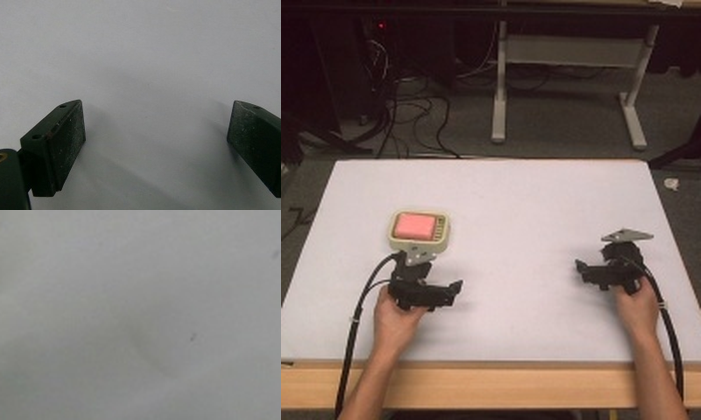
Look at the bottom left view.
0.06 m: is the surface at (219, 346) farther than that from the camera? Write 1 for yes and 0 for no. 1
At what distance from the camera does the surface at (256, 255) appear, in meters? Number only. 0.170
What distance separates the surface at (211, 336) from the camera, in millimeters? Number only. 147
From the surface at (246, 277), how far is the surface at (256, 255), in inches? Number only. 0.5
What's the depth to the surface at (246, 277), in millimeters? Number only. 163
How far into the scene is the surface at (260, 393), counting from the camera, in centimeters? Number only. 13.8
